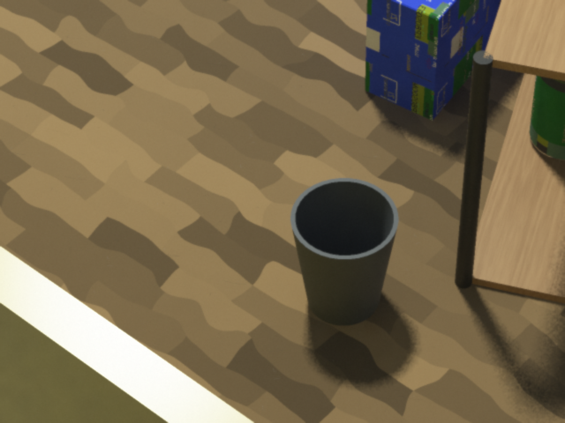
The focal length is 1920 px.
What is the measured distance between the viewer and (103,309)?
130.7cm

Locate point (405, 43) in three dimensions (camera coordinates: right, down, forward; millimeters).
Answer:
(88, -121, 1379)

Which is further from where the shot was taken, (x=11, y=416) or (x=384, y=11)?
(x=384, y=11)

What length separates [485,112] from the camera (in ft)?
3.89

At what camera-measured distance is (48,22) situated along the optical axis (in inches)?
58.90

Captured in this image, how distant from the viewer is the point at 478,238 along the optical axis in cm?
133.5

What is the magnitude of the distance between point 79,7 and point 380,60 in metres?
0.26

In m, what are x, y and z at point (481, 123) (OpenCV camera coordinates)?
(0.123, -0.054, 1.193)

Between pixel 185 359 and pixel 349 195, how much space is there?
0.15 metres

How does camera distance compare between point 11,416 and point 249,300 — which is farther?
point 249,300

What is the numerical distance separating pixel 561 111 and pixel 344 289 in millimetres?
213

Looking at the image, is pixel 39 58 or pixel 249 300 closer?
pixel 249 300

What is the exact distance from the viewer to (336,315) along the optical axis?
50.59 inches

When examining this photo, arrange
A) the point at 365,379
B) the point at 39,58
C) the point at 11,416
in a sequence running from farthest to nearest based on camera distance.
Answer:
1. the point at 39,58
2. the point at 365,379
3. the point at 11,416

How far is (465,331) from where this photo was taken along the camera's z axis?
129.0 cm

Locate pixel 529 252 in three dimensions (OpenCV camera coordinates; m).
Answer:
(0.170, 0.028, 1.326)

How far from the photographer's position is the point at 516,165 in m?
1.38

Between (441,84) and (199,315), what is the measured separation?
10.16 inches

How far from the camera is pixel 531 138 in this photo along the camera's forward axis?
1390 mm

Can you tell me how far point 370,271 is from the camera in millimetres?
1247

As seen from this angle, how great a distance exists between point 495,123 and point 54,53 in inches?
13.43

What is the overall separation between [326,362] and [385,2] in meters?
0.27

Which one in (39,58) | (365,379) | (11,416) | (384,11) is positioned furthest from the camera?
(39,58)
